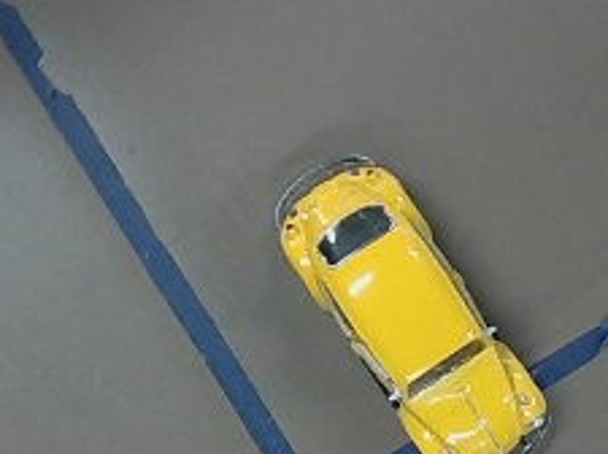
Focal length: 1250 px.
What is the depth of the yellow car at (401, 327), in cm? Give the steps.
Physical size ≈ 4.3 cm
Edge pixels: (359, 356), (462, 286)
Size in the image = √((462 - 359)² + (356 - 286)²) = 125 px
Distance = focal length · physical size / size in the image = 1250 · 4.3 / 125 = 43.0 cm
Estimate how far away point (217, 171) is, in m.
0.450
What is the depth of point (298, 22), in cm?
44.9
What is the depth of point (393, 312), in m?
0.420
